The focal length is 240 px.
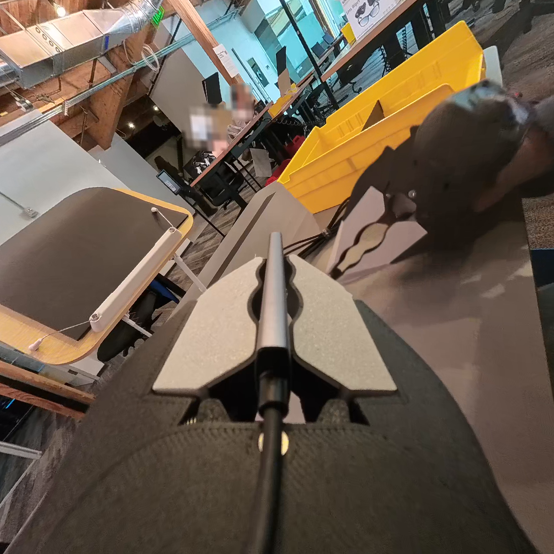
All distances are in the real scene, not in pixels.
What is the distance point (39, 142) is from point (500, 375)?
18.380ft

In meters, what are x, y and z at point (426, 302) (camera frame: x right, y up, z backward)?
(0.142, -0.025, -0.226)

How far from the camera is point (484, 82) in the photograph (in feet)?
0.387

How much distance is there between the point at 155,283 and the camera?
201.1cm

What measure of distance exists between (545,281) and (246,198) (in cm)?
451.0

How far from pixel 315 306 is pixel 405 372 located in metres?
0.036

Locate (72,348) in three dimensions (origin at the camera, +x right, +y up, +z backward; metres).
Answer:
(-0.294, -0.103, -0.338)

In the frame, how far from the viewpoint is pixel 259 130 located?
2.648 metres

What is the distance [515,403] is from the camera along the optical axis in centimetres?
14.8

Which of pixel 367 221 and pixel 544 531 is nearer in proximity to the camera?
pixel 544 531

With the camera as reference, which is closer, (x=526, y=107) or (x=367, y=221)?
(x=526, y=107)

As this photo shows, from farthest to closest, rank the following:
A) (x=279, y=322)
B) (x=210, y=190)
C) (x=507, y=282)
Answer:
(x=210, y=190) > (x=507, y=282) > (x=279, y=322)

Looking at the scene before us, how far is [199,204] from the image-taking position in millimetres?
4618

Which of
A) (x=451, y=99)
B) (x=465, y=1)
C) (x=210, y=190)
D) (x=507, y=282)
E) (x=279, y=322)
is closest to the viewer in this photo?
(x=279, y=322)

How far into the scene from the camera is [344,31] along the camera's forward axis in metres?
1.648

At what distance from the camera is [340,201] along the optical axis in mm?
450

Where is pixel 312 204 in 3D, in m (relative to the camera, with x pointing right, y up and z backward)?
(0.073, 0.147, -0.482)

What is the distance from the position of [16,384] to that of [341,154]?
6.975 feet

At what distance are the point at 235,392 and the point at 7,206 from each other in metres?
5.121

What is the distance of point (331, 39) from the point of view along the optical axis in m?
4.903

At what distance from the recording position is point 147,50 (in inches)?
173.44

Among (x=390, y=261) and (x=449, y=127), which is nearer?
(x=449, y=127)

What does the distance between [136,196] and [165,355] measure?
21.57 inches
